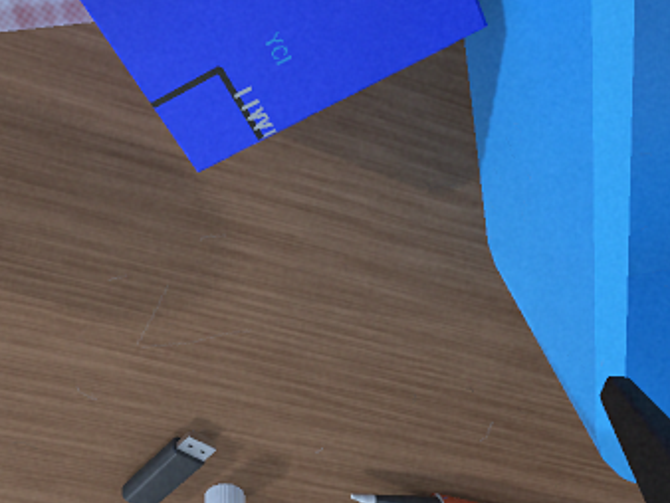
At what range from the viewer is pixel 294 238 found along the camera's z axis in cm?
23.0

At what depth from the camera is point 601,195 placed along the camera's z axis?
13.5 centimetres

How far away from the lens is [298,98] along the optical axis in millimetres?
155

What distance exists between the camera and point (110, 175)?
205 millimetres

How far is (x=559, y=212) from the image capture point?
157 millimetres

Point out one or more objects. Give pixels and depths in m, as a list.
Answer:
- plug [167,470]: 0.279 m

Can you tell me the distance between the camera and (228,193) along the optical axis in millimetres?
215

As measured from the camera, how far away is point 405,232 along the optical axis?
23.4 centimetres

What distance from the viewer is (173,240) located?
223 millimetres
